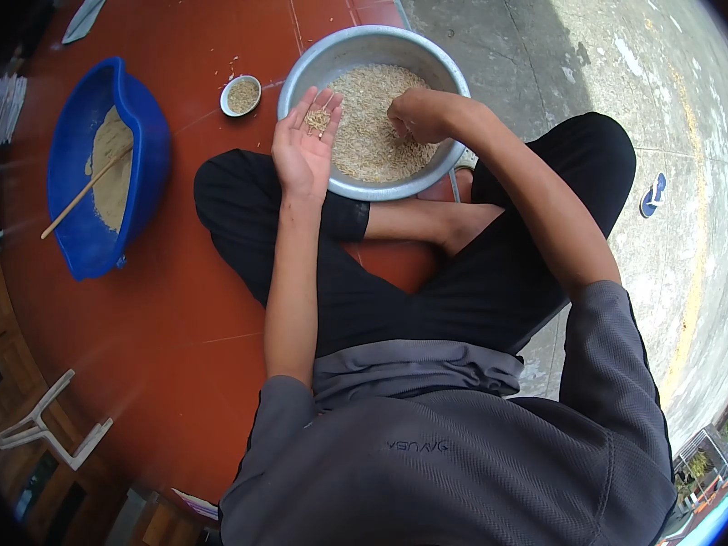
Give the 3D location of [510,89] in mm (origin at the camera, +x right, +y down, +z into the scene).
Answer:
(439, -563, 625)

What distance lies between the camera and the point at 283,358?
1.207 feet

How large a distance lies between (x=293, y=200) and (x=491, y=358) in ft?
1.152

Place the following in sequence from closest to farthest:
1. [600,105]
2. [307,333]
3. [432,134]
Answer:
[432,134] < [307,333] < [600,105]

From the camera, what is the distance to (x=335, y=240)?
1.555ft

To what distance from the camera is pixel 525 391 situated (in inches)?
38.45

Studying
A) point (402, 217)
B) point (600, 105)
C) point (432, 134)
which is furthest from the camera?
point (600, 105)

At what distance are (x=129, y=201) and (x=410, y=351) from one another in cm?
50.5

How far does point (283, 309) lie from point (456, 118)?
1.053ft

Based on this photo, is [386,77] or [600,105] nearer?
[386,77]

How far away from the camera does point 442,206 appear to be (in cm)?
45.2

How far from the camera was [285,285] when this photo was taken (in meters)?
0.363

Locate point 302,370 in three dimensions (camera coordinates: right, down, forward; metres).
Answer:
(-0.090, 0.142, 0.384)

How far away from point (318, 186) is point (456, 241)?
0.240m

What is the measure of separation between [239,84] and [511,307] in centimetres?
62.3

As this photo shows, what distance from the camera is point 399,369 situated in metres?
0.375

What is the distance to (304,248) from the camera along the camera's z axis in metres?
0.363

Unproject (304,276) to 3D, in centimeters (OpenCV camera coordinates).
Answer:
(-8.0, 0.5, 37.4)

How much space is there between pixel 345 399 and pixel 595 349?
345mm

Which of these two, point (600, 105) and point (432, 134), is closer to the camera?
point (432, 134)

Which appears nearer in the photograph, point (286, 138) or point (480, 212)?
point (286, 138)

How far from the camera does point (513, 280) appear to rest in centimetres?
36.5

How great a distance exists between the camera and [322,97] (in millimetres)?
341
